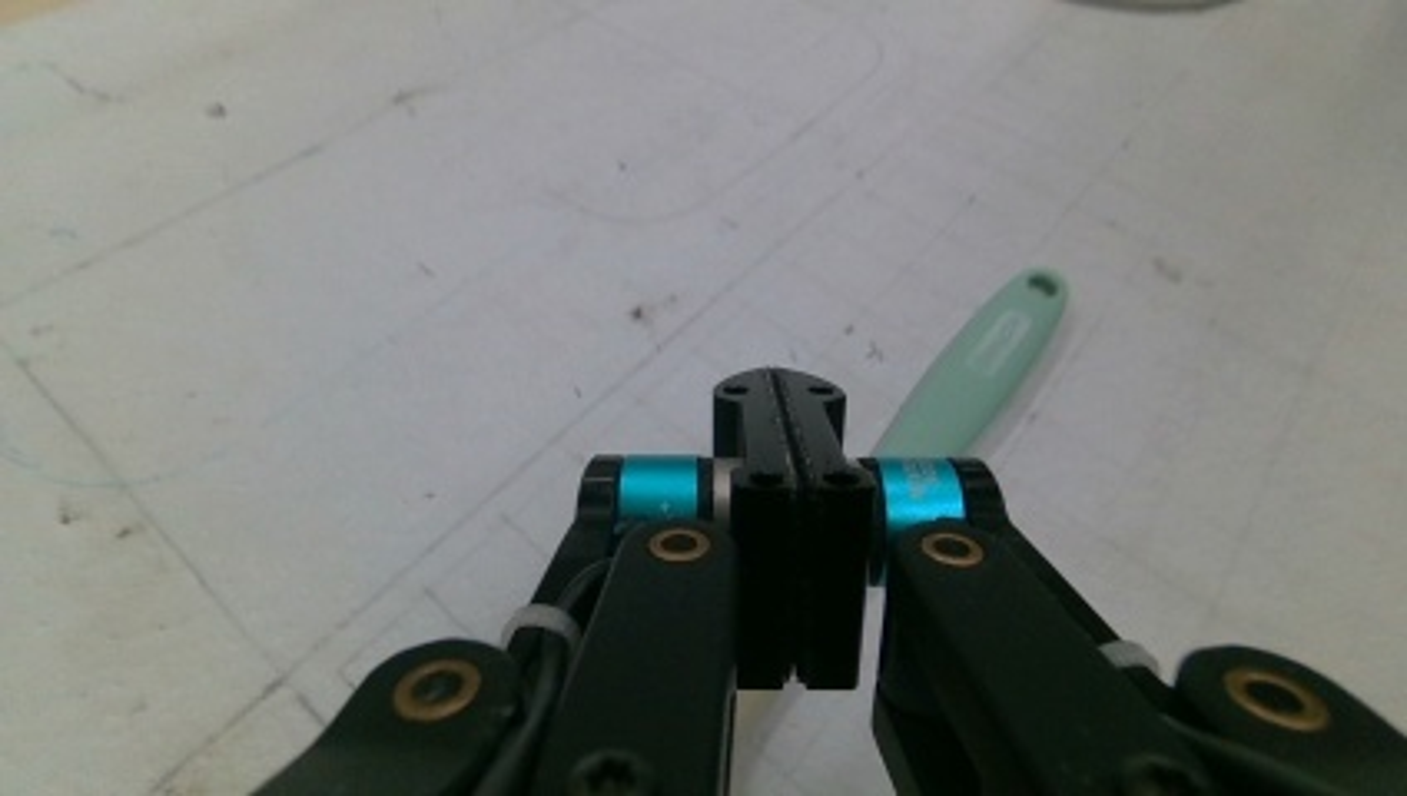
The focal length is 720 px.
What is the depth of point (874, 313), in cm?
18.7
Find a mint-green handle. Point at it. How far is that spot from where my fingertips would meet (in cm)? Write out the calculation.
Where the fingertips would meet: pixel (765, 446), depth ≈ 11.4 cm
Mint-green handle: pixel (977, 353), depth ≈ 17.6 cm
Ahead = object depth - fingertip depth = 17.6 - 11.4 = 6.2 cm
Right of the fingertips ≈ 5.7 cm
Down from the fingertips ≈ -1.9 cm
Distance = √(ahead² + right² + down²) = √(6.2² + 5.7² + (-1.9)²) = 8.6 cm
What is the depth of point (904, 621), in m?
0.069
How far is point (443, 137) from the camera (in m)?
0.221
